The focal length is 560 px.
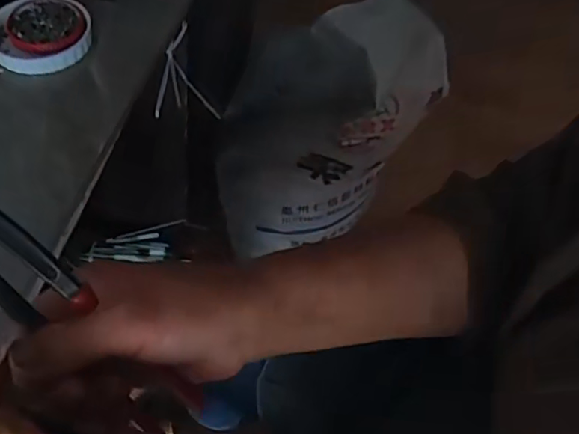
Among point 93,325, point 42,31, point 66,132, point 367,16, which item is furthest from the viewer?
point 367,16

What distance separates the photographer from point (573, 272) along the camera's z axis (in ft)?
0.812

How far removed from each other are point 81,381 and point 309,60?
91.0cm

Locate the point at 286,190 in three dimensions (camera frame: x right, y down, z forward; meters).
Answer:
(-0.011, -0.049, 1.077)

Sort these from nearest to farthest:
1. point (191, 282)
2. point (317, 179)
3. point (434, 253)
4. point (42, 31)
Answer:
1. point (191, 282)
2. point (434, 253)
3. point (42, 31)
4. point (317, 179)

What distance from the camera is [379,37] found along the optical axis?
874 millimetres

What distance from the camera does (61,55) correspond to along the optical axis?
454 mm

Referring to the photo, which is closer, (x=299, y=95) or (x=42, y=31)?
(x=42, y=31)

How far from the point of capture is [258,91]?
1108 millimetres

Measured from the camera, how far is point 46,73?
0.451 meters

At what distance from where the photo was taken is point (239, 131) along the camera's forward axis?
1.104m

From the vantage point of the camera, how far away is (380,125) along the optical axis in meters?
0.933

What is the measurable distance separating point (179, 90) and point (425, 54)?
380mm

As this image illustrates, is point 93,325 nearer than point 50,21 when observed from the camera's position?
Yes

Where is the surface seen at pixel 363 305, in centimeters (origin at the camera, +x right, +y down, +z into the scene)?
(3.8, 4.8, 31.2)

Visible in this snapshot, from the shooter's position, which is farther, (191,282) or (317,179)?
(317,179)

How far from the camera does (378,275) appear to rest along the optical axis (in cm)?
30.8

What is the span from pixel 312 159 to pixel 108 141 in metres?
0.603

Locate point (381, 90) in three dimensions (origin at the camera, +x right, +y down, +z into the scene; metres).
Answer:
(0.131, -0.189, 0.906)

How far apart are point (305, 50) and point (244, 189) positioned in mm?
270

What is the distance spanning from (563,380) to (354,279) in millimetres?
99

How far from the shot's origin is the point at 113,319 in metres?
0.234

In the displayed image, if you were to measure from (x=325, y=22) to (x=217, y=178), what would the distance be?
41.6cm
